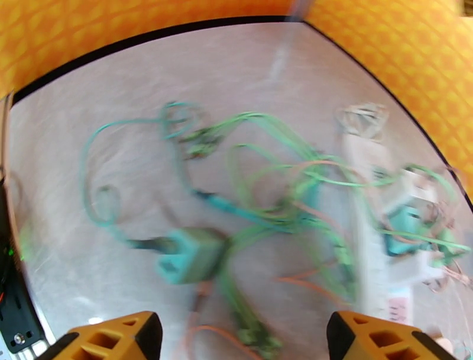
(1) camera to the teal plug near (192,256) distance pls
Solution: Estimated at 0.167 metres.
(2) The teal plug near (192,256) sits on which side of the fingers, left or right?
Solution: left
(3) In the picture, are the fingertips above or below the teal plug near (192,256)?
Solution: The fingertips appear below the teal plug near (192,256) in the picture.
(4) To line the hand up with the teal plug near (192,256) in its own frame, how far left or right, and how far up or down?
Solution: Move the gripper 0.038 metres to the left and 0.030 metres down.
